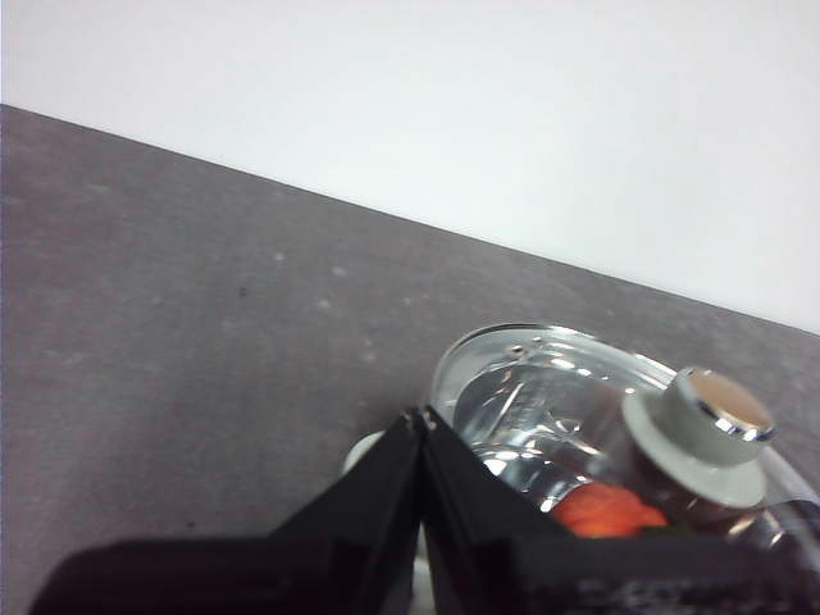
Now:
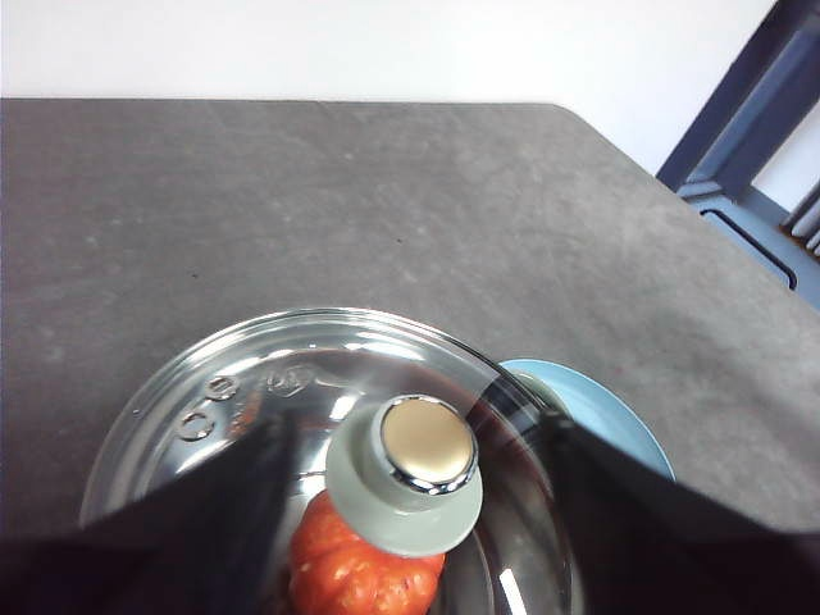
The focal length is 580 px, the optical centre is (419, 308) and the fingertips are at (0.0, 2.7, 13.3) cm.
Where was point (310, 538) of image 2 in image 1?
[572, 507]
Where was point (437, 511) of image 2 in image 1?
[723, 472]
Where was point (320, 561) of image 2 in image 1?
[577, 524]
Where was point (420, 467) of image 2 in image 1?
[723, 410]
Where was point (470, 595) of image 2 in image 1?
out of view
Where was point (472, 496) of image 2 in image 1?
[757, 479]
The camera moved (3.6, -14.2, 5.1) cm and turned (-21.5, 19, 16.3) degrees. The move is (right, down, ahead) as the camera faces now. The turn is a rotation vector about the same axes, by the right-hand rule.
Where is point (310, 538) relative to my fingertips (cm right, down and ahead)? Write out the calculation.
In image 1: (572, 507)
Lens distortion: small
With the camera's turn undone = (572, 507) rotated by (21.5, -19, -16.3) degrees = (390, 260)
Shift in y = 260 - 538 = -278 px
Pixels from centre = 260 - 308 = -48 px
Depth = (focal length × move down - pixels from centre × move ahead) / shift = (580 × (-14.2) - (-48) × 5.1) / (-278) = (-8236 - (-244.8)) / (-278) = -7991.2 / (-278) = 28.7 cm
Right of the camera = (x - centre x) × depth / focal length = (310 - 419) × 28.7 / 580 = -5.4 cm
Down from the camera = (y - centre y) × depth / focal length = (538 - 308) × 28.7 / 580 = 11.4 cm
From the fingertips = (right, down, depth) - fingertips = (-5.4, 11.4, 28.7) - (0.0, 2.7, 13.3) = (-5.4, 8.7, 15.4) cm
Between the fingers? no
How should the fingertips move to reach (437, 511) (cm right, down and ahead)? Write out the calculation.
In image 1: (723, 472)
Lens distortion: small
With the camera's turn undone = (723, 472) rotated by (21.5, -19, -16.3) degrees = (506, 190)
Shift in y = 190 - 511 = -321 px
Pixels from centre = 190 - 308 = -118 px
Depth = (focal length × move down - pixels from centre × move ahead) / shift = (580 × (-14.2) - (-118) × 5.1) / (-321) = (-8236 - (-601.8)) / (-321) = -7634.2 / (-321) = 23.8 cm
Right of the camera = (x - centre x) × depth / focal length = (437 - 419) × 23.8 / 580 = 0.7 cm
Down from the camera = (y - centre y) × depth / focal length = (511 - 308) × 23.8 / 580 = 8.3 cm
From the fingertips = (right, down, depth) - fingertips = (0.7, 8.3, 23.8) - (0.0, 2.7, 13.3) = (0.7, 5.6, 10.5) cm
Between the fingers? no
